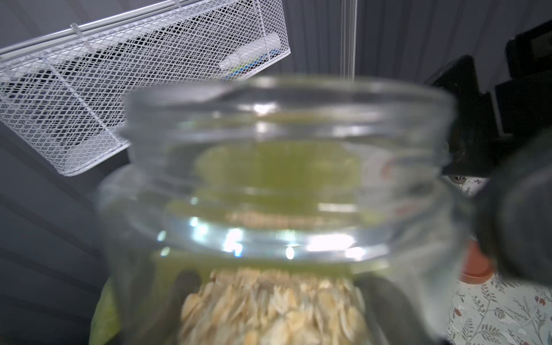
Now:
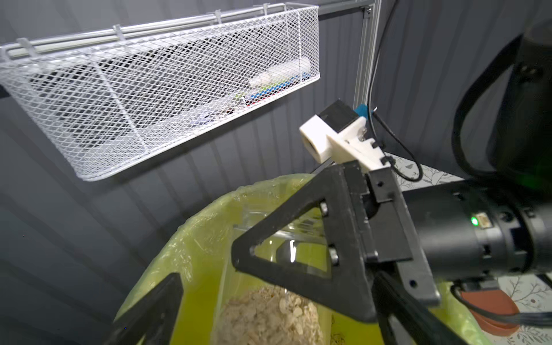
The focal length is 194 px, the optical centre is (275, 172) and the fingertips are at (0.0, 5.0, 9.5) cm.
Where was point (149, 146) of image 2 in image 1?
[120, 139]
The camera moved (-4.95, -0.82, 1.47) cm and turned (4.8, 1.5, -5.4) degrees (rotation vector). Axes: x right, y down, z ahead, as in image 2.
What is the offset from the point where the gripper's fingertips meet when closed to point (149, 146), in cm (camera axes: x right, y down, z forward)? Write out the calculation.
In image 1: (120, 139)
Lens distortion: small
With the camera's turn undone = (120, 139) rotated by (-4.8, -1.5, 5.4) degrees = (117, 140)
Disparity in x = 117 − 149 = -32 px
Pixels from centre = 117 − 275 = -158 px
Depth = (focal length × move right − pixels from centre × move ahead) / disparity = (194 × (-4.95) − (-158) × 1.47) / (-32) = (-960.3 − (-232.26)) / (-32) = -728.04 / (-32) = 22.8 cm
Right of the camera ≈ -15.0 cm
Down from the camera ≈ -2.8 cm
Offset = (right, down, depth) − fingertips = (-15.0, -2.8, 22.8) − (0.0, 5.0, 9.5) = (-15.0, -7.8, 13.3) cm
If I closed now, would that point be between the fingertips? no
